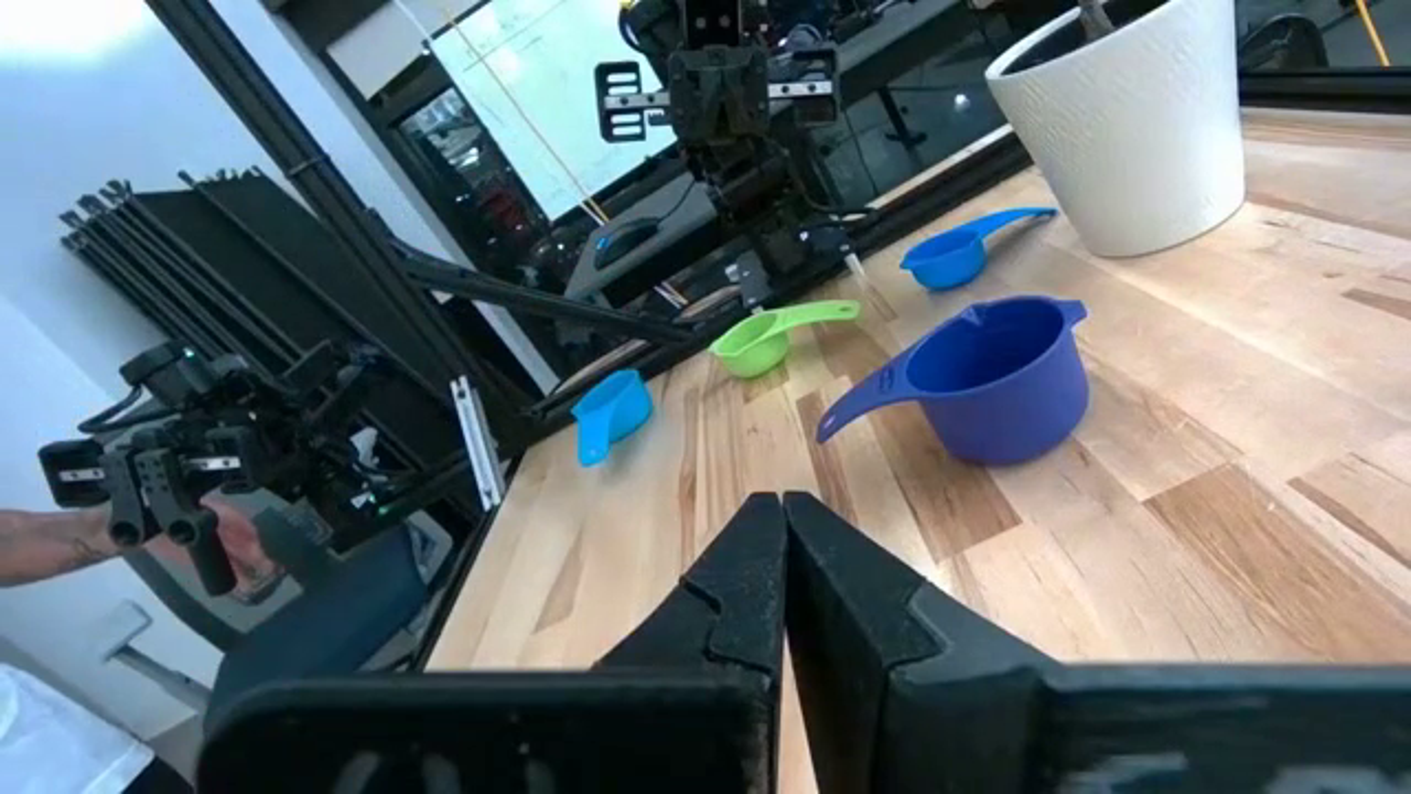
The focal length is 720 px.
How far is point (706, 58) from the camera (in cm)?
51.5
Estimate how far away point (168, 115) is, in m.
2.750
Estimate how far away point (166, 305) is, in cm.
257.8
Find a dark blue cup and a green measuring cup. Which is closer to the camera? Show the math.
Dark blue cup: at (993, 420), depth: about 34.3 cm
Green measuring cup: at (752, 345), depth: about 60.7 cm
Comparison: 34.3 < 60.7
Answer: dark blue cup
